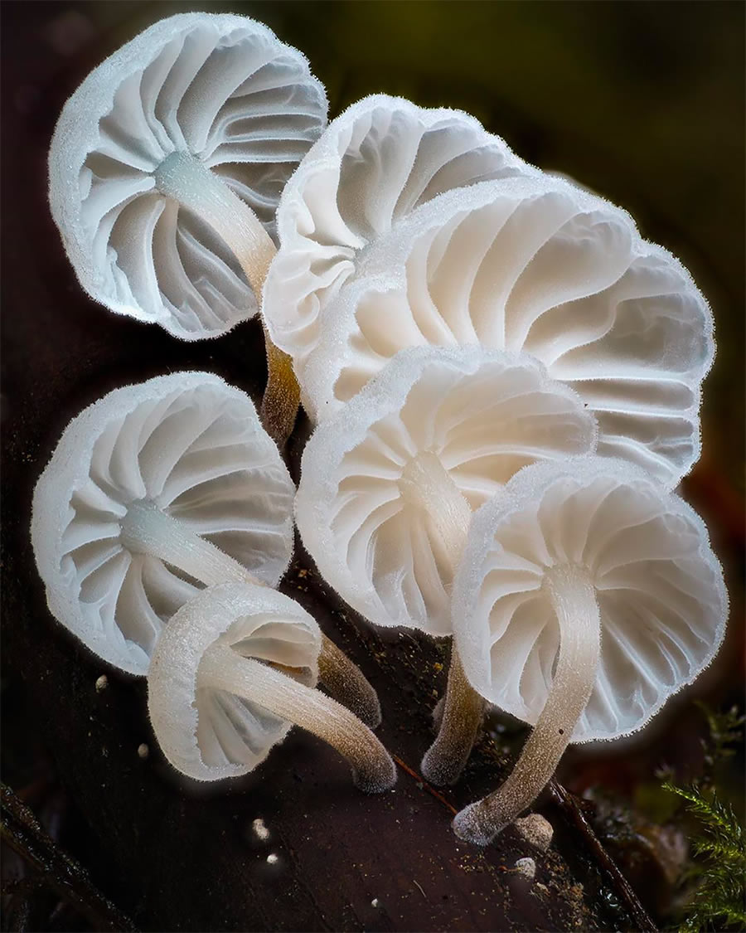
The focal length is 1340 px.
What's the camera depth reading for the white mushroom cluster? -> 3.6 cm
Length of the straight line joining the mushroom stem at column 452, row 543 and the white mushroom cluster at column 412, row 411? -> 0.4 cm
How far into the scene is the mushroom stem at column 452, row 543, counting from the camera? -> 3.7 cm
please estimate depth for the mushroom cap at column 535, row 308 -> 4.0 cm
